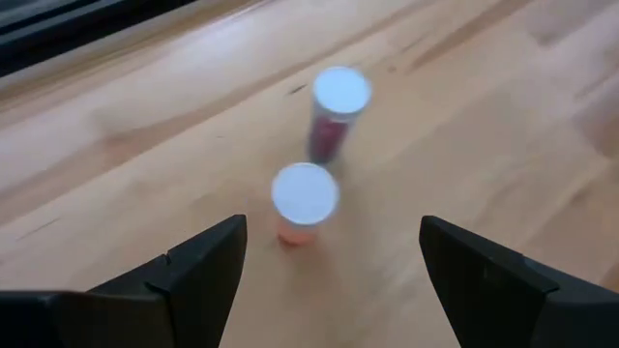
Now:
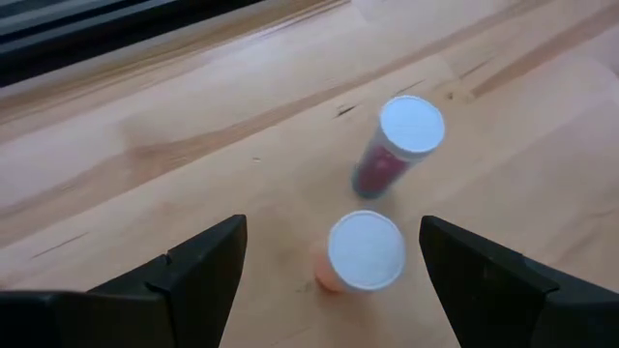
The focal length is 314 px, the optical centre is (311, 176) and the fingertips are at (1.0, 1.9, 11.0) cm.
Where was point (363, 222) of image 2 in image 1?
[302, 172]
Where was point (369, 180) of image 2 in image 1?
[317, 146]
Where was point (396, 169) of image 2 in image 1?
[337, 133]
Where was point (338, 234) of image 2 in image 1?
[282, 184]
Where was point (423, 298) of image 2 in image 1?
[367, 242]
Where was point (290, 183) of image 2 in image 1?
[251, 156]
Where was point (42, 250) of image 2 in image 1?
[26, 233]
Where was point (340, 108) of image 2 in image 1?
[294, 87]
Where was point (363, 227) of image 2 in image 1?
[302, 177]
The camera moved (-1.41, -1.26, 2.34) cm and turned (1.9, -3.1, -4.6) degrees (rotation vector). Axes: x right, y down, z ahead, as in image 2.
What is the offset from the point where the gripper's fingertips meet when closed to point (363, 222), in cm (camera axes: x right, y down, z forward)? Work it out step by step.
In image 1: (302, 172)
Lens distortion: small
Without the rotation = (302, 172) rotated by (-1.9, 3.1, 4.6) degrees = (319, 182)
Parallax in x = 319 − 363 = -44 px
Pixels from centre = 319 − 311 = 8 px
Depth = (focal length × move right − pixels from centre × move ahead) ÷ parallax = (314 × (-1.41) − 8 × 2.34) ÷ (-44) = (-442.74 − 18.72) ÷ (-44) = -461.46 ÷ (-44) = 10.5 cm
Right of the camera = (x − centre x) × depth ÷ focal length = (363 − 311) × 10.5 ÷ 314 = 1.7 cm
Down from the camera = (y − centre y) × depth ÷ focal length = (222 − 176) × 10.5 ÷ 314 = 1.5 cm
Offset = (right, down, depth) − fingertips = (1.7, 1.5, 10.5) − (1.0, 1.9, 11.0) = (0.7, -0.4, -0.5) cm
Between the fingers? yes
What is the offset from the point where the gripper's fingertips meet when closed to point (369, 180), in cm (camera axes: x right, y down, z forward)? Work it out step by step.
In image 1: (317, 146)
Lens distortion: small
Without the rotation = (317, 146) rotated by (-1.9, 3.1, 4.6) degrees = (336, 158)
Parallax in x = 336 − 369 = -33 px
Pixels from centre = 336 − 311 = 25 px
Depth = (focal length × move right − pixels from centre × move ahead) ÷ parallax = (314 × (-1.41) − 25 × 2.34) ÷ (-33) = (-442.74 − 58.5) ÷ (-33) = -501.24 ÷ (-33) = 15.2 cm
Right of the camera = (x − centre x) × depth ÷ focal length = (369 − 311) × 15.2 ÷ 314 = 2.8 cm
Down from the camera = (y − centre y) × depth ÷ focal length = (180 − 176) × 15.2 ÷ 314 = 0.2 cm
Offset = (right, down, depth) − fingertips = (2.8, 0.2, 15.2) − (1.0, 1.9, 11.0) = (1.8, -1.7, 4.2) cm
Between the fingers? no
